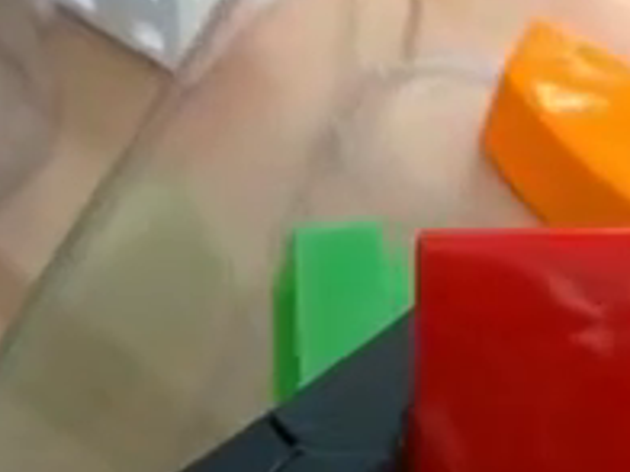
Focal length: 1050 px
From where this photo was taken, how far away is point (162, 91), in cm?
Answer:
Approximately 27.9 cm.
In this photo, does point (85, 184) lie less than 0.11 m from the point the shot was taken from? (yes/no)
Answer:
No
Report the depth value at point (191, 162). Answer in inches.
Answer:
Somewhere near 10.6 in.
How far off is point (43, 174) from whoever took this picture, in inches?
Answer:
It's about 10.5 in away.
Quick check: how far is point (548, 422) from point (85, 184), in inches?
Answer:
Just about 8.1 in.
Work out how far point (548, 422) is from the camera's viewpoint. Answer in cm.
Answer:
Approximately 7.3 cm.
